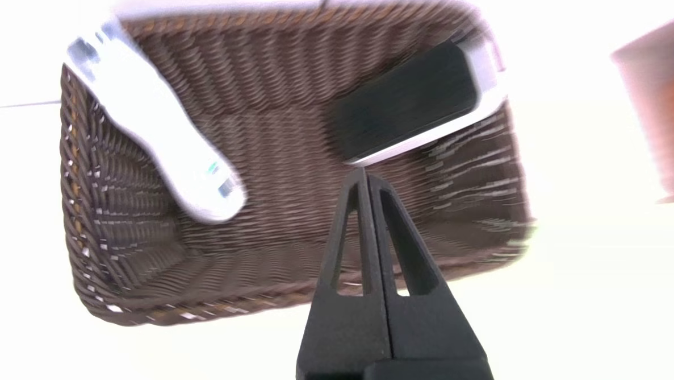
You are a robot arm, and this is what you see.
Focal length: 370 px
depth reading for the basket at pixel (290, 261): 27.0 centimetres
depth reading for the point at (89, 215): 22.0 centimetres
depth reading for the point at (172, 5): 24.6 centimetres
